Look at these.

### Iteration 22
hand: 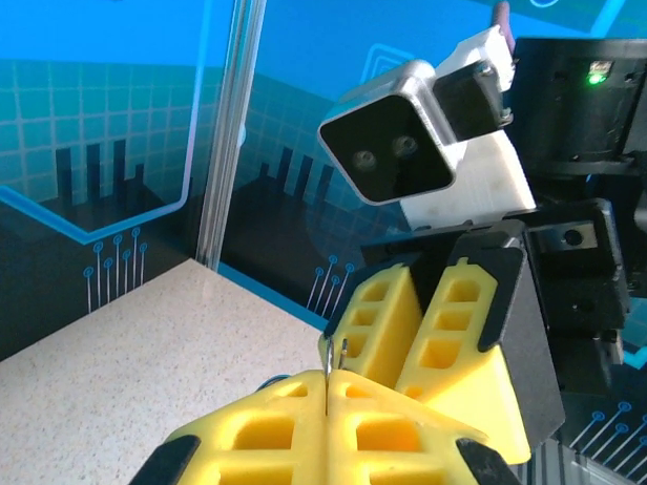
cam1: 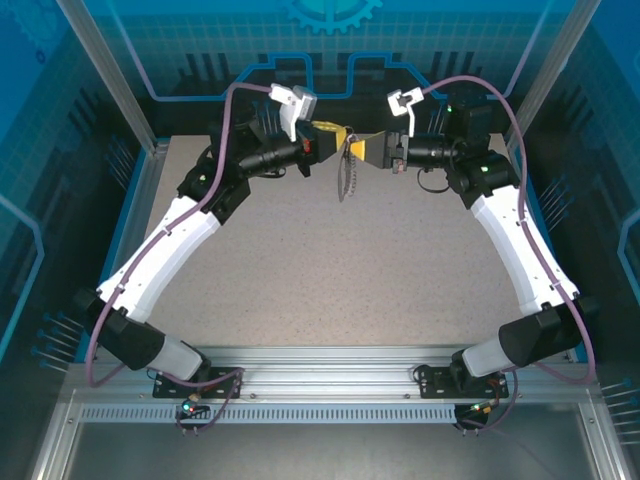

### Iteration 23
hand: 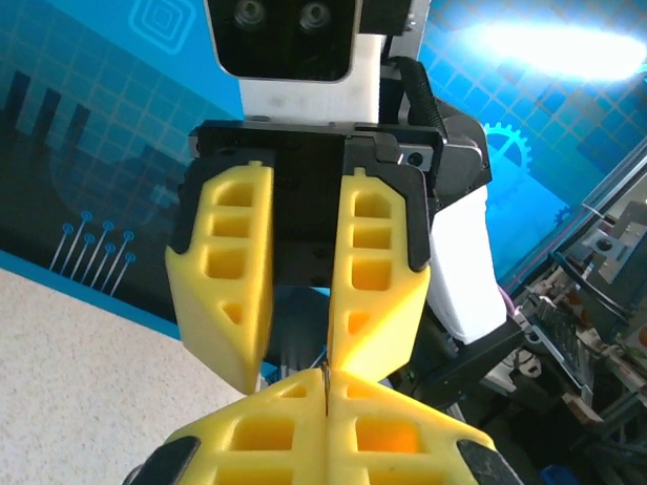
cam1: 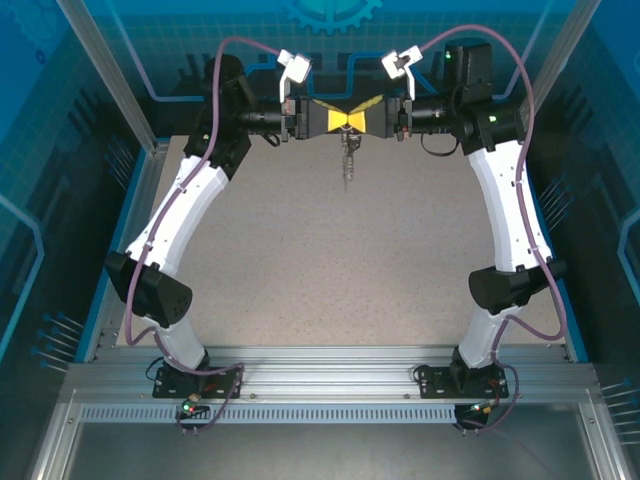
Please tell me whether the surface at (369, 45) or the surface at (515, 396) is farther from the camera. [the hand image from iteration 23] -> the surface at (515, 396)
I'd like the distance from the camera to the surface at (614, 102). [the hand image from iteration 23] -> approximately 67 centimeters
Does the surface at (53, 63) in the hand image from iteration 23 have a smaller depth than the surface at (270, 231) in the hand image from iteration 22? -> yes
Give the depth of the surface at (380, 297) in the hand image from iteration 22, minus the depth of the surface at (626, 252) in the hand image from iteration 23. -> -58 centimeters
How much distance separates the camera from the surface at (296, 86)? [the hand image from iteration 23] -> approximately 15 centimeters
